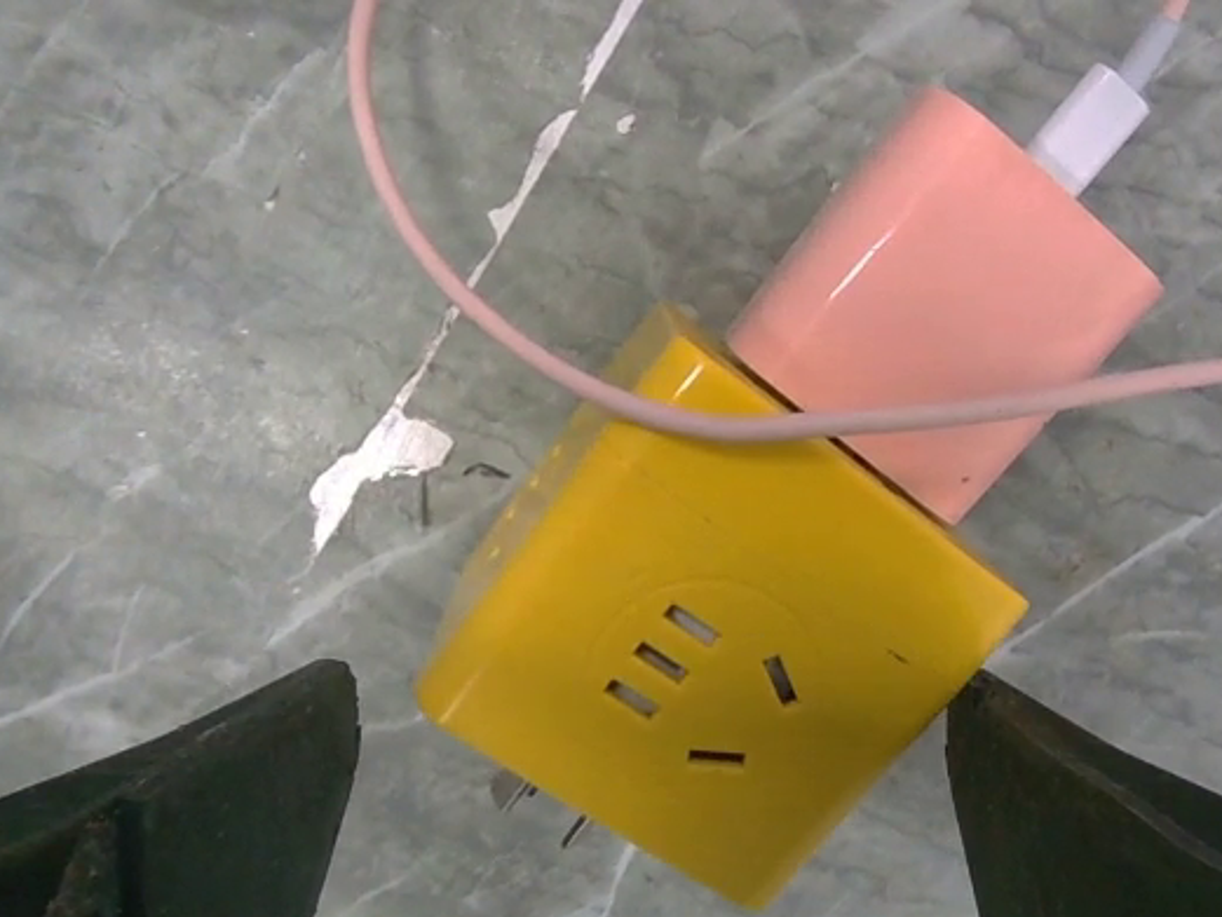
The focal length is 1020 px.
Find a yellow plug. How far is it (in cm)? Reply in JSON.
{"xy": [725, 620], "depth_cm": 12.8}
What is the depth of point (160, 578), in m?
0.18
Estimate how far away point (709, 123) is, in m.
0.16
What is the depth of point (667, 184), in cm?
16.7
